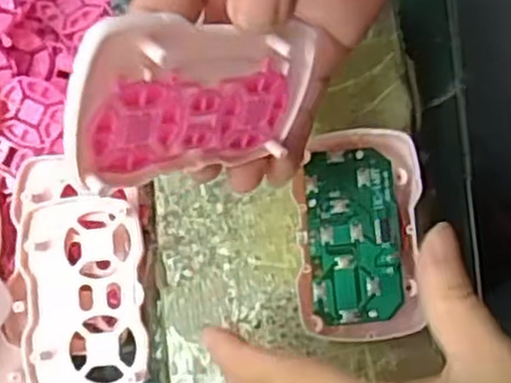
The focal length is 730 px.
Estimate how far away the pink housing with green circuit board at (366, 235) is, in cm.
31.1
